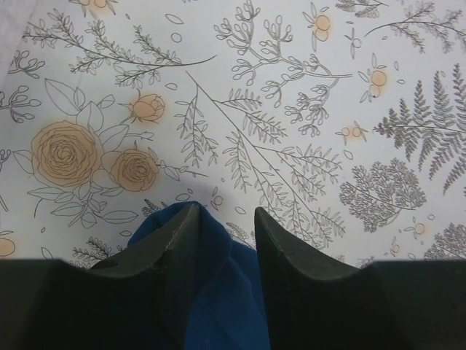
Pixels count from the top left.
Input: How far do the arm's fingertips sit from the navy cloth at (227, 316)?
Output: Approx. 68 mm.
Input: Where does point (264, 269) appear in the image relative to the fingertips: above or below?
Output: Below.
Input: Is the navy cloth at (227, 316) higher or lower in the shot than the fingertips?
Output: Lower.
